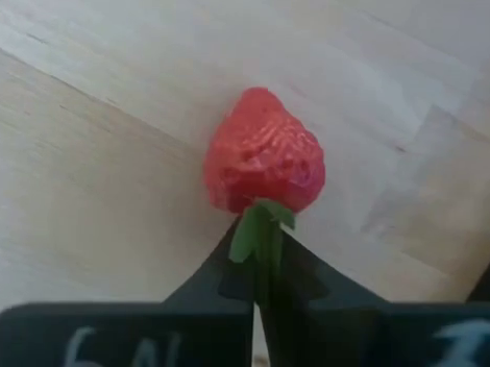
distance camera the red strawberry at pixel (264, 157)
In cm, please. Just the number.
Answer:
8.4
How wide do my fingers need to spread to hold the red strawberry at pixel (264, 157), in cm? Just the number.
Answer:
3.2
